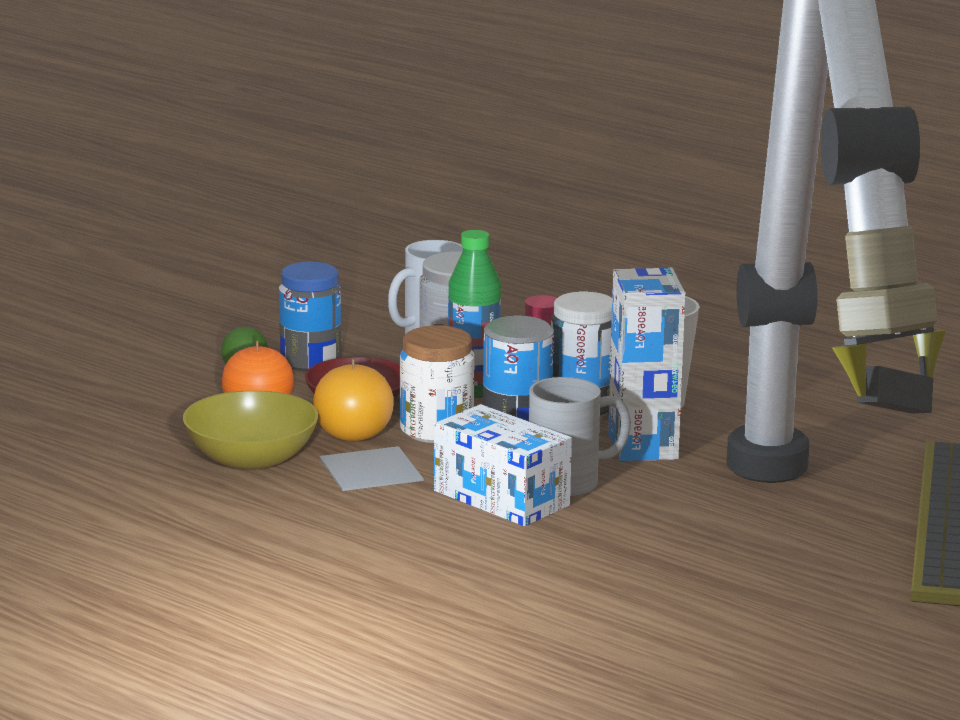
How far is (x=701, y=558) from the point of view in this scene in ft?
8.718

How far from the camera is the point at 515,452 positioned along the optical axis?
270.1cm

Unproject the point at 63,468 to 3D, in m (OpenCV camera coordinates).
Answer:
(-0.428, 0.111, 2.837)

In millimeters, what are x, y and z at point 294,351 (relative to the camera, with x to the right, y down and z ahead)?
(-207, -9, 3080)

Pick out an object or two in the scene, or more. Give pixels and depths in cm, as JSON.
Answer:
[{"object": "jar", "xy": [309, 314], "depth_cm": 306.0}, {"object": "can", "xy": [515, 362], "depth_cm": 289.8}]

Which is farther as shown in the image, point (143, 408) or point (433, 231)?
point (433, 231)

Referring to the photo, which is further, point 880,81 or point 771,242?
point 771,242

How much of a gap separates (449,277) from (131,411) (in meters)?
0.377

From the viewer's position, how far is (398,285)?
3138 mm

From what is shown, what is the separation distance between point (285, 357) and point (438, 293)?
0.191 m

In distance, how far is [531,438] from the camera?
8.967 ft

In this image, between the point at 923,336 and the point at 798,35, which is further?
the point at 798,35

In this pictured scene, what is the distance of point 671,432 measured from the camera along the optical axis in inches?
112.73

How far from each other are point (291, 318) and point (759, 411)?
1.850 ft

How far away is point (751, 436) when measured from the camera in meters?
2.831

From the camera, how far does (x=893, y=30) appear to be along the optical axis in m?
4.501

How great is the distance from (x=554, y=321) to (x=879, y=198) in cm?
71.1

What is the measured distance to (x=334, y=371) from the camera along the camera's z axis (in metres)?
2.894
